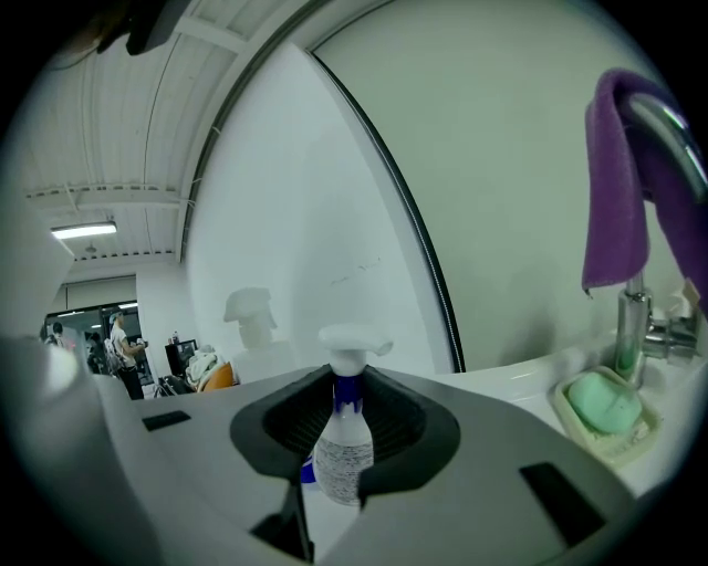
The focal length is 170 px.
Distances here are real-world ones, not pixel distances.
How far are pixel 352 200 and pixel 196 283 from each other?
52.99 inches

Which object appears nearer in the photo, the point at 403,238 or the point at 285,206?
the point at 403,238

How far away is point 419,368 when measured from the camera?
9.41 inches

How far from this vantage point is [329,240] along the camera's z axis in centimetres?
31.3

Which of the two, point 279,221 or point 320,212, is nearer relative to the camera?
point 320,212

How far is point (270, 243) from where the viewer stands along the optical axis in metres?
0.43

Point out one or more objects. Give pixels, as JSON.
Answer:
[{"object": "small white spray bottle", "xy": [341, 464]}]

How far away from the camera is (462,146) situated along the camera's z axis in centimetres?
27.9

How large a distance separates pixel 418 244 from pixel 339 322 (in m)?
0.26

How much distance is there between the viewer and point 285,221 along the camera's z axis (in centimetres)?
38.2

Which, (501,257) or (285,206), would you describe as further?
(285,206)

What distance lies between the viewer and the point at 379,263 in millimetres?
262

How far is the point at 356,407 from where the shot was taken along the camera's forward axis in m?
0.10

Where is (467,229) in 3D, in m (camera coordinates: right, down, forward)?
(0.257, -0.125, 0.312)

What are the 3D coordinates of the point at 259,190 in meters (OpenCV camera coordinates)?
(-0.291, -0.306, 0.452)

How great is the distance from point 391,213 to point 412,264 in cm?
8.9

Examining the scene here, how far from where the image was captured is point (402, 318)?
0.821 feet

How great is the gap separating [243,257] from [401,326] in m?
0.55
